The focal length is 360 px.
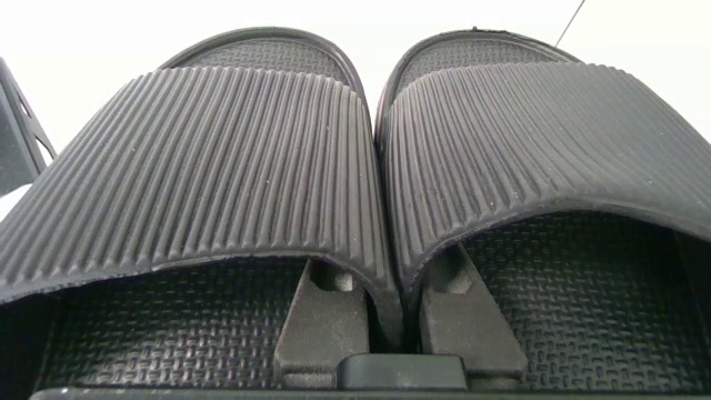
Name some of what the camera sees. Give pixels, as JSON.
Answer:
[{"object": "black slippers", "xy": [222, 167]}]

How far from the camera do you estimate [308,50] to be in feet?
0.453

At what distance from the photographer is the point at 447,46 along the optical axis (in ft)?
0.456

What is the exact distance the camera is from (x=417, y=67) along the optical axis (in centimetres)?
13.0

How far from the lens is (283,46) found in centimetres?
13.9

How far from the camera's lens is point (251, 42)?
13.9cm
